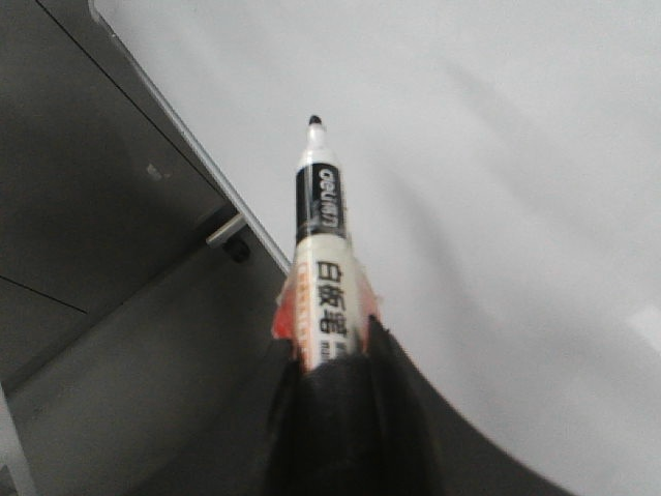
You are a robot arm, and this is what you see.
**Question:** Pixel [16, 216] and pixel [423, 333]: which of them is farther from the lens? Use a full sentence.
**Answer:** Looking at pixel [16, 216] and pixel [423, 333], the one further back is pixel [16, 216].

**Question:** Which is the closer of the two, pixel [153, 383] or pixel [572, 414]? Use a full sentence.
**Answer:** Depth-wise, of pixel [153, 383] and pixel [572, 414], the nearer is pixel [572, 414].

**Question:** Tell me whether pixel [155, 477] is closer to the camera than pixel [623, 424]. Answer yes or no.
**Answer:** yes

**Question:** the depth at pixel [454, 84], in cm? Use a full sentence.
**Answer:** Looking through the camera, pixel [454, 84] is about 23.6cm away.

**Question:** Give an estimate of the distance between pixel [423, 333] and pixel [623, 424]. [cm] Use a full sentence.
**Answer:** The 3D distance between pixel [423, 333] and pixel [623, 424] comes to 12.1cm.

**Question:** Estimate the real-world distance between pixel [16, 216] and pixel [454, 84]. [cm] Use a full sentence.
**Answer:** As the crow flies, pixel [16, 216] to pixel [454, 84] is 92.2cm.

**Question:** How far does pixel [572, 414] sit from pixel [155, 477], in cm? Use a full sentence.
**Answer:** Taking depth into account, pixel [155, 477] and pixel [572, 414] are 22.7cm apart.

